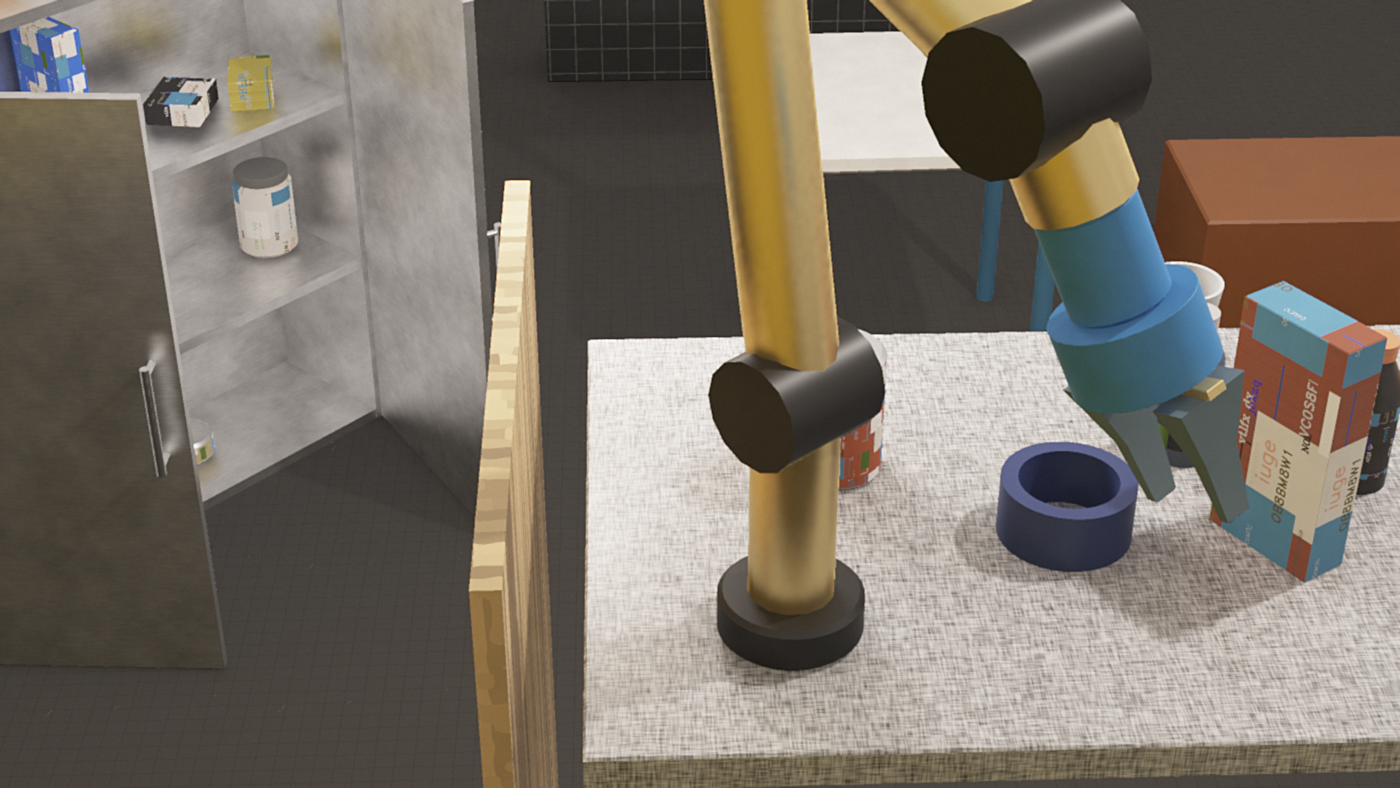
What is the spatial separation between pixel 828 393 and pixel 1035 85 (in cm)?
38.4

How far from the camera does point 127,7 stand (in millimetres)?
2790

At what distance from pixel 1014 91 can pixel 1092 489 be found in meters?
0.644

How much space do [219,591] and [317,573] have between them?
12.9 cm

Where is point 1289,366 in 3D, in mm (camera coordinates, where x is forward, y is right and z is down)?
(1497, 417, -19)

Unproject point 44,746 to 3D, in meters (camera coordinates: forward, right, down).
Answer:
(2.534, -0.785, 0.422)

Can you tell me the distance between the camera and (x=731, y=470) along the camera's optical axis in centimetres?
167.6

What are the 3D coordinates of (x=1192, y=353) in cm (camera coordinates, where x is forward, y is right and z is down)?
(110.3, 25.7, -2.1)

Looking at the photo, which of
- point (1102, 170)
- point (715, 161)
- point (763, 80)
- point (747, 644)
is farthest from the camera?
point (715, 161)

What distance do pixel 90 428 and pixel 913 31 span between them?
1.601 meters

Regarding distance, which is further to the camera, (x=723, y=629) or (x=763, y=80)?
(x=723, y=629)

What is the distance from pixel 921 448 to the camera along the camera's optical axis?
1702 millimetres

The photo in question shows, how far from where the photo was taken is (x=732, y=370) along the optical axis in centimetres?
137.4

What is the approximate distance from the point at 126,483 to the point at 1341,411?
1.527 m

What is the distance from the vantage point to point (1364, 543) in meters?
1.594

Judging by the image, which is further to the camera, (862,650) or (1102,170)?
(862,650)

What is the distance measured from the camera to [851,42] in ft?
10.391

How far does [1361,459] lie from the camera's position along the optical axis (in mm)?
1519

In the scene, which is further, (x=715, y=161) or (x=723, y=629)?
(x=715, y=161)

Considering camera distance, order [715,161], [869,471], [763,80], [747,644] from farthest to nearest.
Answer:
1. [715,161]
2. [869,471]
3. [747,644]
4. [763,80]

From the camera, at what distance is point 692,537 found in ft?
5.250

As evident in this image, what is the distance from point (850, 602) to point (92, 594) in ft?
4.616

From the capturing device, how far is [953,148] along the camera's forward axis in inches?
42.49
